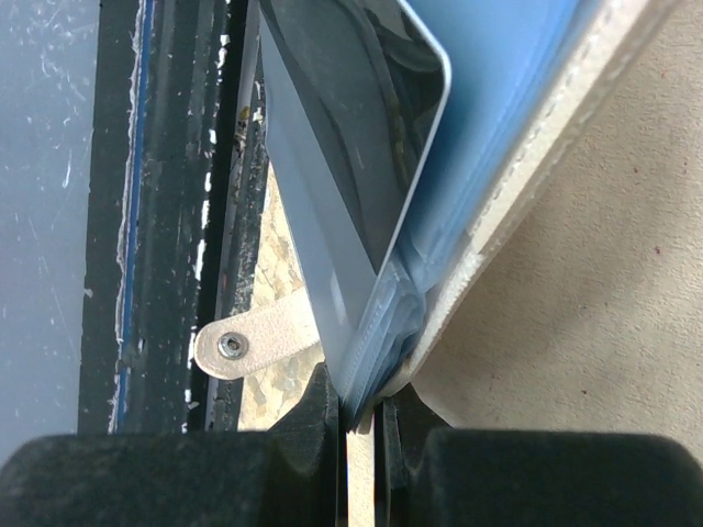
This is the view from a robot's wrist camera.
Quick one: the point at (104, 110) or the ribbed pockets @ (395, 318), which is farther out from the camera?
The point at (104, 110).

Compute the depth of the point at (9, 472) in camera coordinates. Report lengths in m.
~0.033 metres.

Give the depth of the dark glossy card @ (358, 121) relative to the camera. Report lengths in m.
~0.085 metres.

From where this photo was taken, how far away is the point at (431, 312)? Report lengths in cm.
~8.2 centimetres.

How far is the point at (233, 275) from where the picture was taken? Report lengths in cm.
~22.1 centimetres.

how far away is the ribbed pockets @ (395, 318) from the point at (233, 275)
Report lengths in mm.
~150 millimetres.

